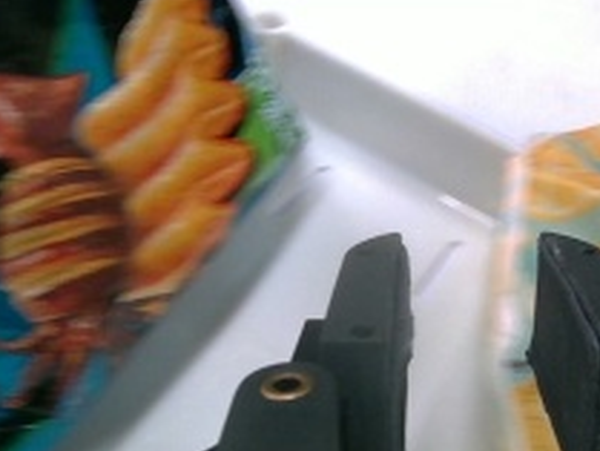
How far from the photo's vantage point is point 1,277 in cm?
14.3

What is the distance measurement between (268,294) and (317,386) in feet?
0.487

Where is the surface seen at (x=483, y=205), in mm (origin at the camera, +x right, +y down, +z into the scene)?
(74, -8, 244)

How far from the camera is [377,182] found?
0.844ft

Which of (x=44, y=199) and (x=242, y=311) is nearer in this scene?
(x=44, y=199)

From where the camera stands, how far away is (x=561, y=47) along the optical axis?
1.136 feet

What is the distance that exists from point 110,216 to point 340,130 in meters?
0.135

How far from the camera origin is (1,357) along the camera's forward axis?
14.9cm

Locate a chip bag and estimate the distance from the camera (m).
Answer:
(47, 176), 0.145 m

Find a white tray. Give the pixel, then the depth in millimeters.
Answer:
(406,119), 246 millimeters

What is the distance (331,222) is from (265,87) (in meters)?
0.064

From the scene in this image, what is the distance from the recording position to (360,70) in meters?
0.248

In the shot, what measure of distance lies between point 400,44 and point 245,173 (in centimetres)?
17.7

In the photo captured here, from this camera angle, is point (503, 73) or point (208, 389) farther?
point (503, 73)

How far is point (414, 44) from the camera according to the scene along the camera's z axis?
0.332 meters

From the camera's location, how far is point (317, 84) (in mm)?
264

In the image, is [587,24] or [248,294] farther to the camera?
[587,24]

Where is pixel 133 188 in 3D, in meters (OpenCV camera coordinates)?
(-0.039, -0.009, 0.159)

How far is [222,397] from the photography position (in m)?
0.194
